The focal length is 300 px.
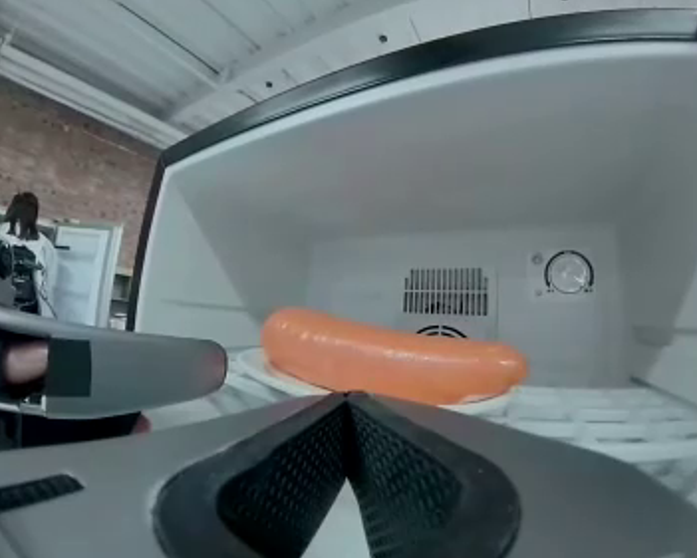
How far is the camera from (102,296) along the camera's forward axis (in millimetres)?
1396

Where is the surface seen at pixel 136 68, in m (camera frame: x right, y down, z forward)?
(-1.817, -1.738, 1.843)

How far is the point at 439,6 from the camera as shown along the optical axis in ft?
3.805

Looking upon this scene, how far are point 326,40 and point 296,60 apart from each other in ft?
0.870

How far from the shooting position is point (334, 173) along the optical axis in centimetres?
20.1

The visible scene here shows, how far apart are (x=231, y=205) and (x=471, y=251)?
0.238 meters

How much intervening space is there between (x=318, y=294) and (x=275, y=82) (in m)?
2.399

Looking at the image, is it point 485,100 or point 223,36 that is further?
point 223,36

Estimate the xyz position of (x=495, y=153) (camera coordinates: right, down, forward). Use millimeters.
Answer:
(85, -71, 153)

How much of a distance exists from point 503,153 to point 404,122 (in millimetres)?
63

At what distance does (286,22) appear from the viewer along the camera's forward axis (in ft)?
4.988

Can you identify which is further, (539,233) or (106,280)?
(106,280)

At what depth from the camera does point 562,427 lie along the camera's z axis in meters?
0.127

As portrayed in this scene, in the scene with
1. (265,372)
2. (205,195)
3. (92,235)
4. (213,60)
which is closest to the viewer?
(265,372)

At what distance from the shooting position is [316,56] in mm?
1806

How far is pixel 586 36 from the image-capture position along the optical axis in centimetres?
7.9

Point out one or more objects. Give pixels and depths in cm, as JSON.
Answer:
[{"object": "plate", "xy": [493, 396], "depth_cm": 12.8}, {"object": "sausage", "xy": [396, 352], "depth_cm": 15.1}]

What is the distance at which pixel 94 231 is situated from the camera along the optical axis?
1395 millimetres
